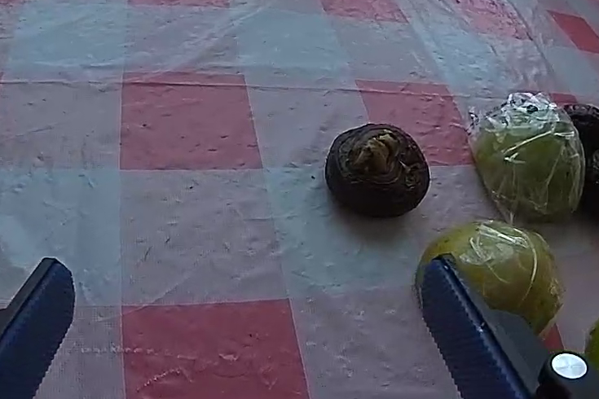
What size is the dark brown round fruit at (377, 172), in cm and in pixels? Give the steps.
True span ≈ 3.7 cm
Edges: (377, 124), (377, 217)
Span in pixels = 217 - 124 = 93 px
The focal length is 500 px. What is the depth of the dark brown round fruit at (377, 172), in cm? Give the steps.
Distance = focal length · true span / span in pixels = 500 · 3.7 / 93 = 19.9 cm
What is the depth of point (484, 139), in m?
0.220
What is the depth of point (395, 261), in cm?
18.4
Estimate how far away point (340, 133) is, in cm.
22.4
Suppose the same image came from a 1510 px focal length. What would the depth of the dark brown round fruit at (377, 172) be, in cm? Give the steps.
Distance = focal length · true span / span in pixels = 1510 · 3.7 / 93 = 60.1 cm
